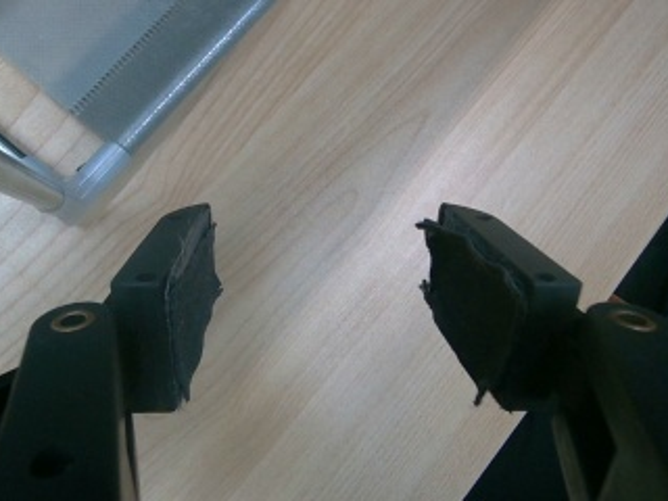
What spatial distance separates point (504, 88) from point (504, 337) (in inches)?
6.64

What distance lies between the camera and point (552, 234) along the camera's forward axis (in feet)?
0.728

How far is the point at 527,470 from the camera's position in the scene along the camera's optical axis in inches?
8.66

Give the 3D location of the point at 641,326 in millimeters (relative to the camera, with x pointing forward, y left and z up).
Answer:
(76, -49, -12)

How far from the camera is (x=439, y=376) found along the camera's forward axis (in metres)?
0.205

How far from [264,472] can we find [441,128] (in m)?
0.168

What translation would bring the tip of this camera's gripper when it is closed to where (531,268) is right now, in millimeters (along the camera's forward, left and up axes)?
(-24, -40, -8)

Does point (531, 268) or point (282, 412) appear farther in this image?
point (282, 412)

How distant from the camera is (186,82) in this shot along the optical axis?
178mm

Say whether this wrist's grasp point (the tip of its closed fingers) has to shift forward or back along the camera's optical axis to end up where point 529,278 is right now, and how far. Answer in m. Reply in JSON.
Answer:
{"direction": "back", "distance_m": 0.027}

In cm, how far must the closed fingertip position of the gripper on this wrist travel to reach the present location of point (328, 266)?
8.7

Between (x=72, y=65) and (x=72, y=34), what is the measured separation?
0.013m

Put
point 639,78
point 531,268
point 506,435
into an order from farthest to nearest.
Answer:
point 639,78 > point 506,435 > point 531,268

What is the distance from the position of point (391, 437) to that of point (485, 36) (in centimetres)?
18.7

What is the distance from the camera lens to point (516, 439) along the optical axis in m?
0.219

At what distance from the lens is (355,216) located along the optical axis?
0.650ft

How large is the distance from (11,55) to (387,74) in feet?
0.504

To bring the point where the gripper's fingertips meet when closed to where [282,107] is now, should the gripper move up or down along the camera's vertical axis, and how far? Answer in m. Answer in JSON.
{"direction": "up", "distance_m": 0.056}

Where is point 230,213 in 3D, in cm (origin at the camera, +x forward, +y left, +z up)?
(18.5, 4.3, 1.5)

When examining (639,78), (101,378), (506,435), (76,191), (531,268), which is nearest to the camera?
(101,378)

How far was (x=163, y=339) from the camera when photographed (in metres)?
0.077

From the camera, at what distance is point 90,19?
172 mm

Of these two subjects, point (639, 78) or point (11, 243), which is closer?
point (11, 243)

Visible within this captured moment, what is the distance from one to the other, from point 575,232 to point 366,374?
0.398ft

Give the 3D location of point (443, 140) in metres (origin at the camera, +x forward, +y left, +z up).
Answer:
(0.210, -0.049, 0.050)

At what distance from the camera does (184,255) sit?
0.090 m
